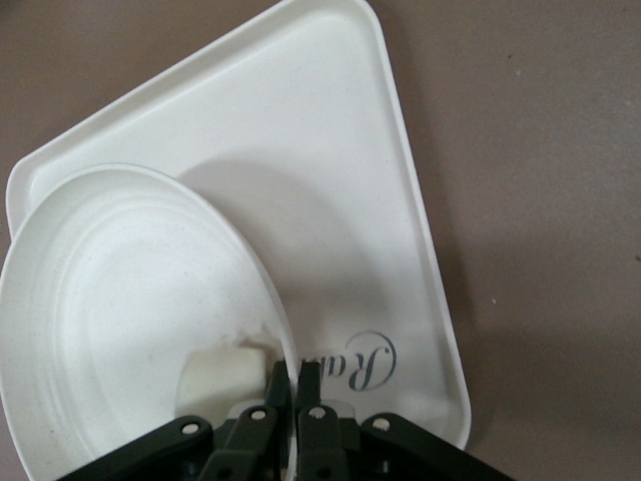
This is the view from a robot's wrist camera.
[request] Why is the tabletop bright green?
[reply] It isn't green; it's brown.
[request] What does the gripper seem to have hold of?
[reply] It appears to be pinching the rim of a round white dish.
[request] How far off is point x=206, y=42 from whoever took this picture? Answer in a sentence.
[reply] From the viewpoint of this photo, point x=206, y=42 is 214 mm away.
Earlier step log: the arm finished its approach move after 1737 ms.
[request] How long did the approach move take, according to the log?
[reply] 1737 ms
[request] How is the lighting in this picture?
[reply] It's rather dim and soft, with blurry shadows across the scene.
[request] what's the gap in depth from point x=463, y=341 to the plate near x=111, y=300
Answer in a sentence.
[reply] With point x=463, y=341 set to zero depth, the plate near x=111, y=300 sits at 46 mm.
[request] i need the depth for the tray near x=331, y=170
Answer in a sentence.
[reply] Along the camera's viewing axis, the tray near x=331, y=170 is 180 mm out.
